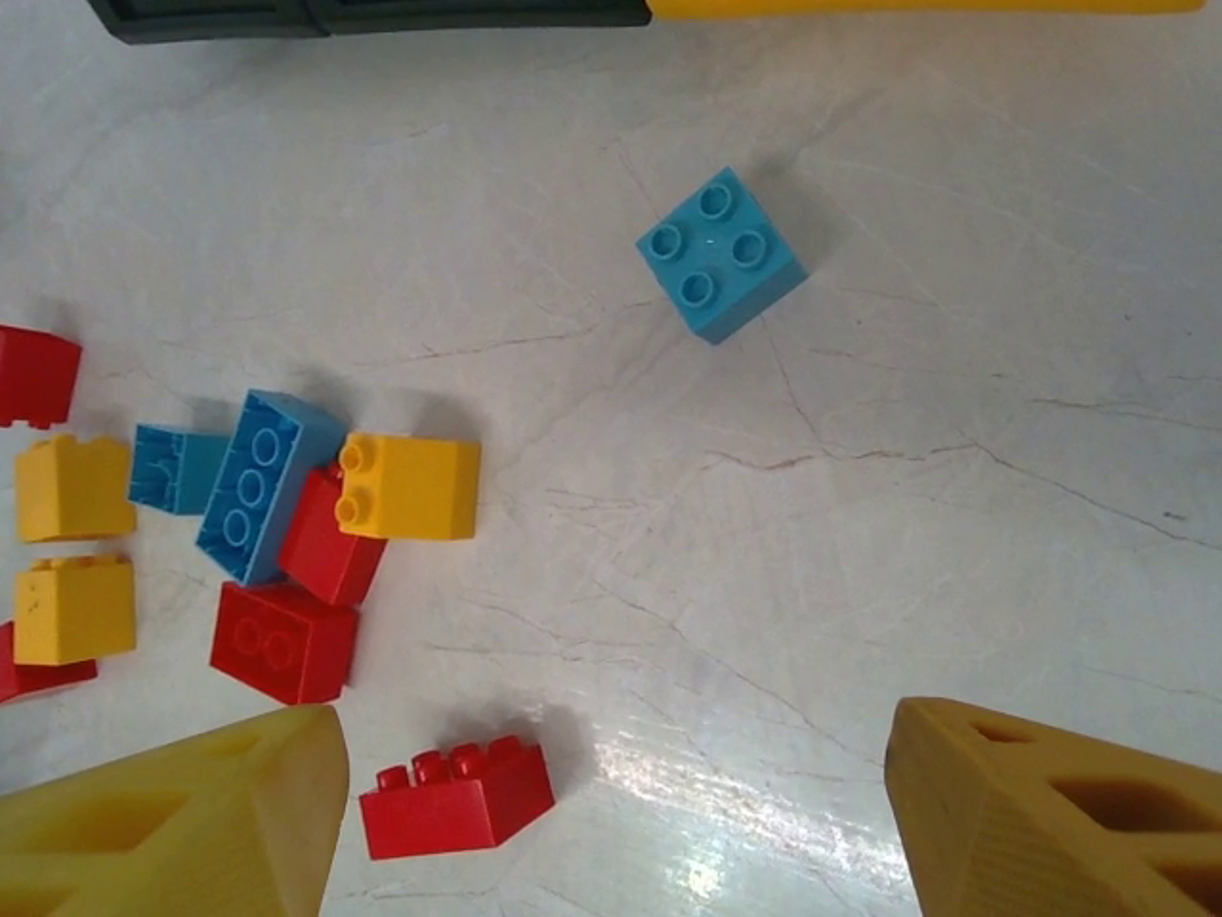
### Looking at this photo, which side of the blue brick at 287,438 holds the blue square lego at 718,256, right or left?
right

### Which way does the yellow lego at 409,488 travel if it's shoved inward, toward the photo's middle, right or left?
right

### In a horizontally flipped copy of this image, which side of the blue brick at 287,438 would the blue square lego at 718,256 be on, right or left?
left

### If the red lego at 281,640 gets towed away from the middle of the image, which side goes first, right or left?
left

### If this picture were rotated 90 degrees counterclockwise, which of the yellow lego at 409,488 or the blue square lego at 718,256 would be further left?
the blue square lego

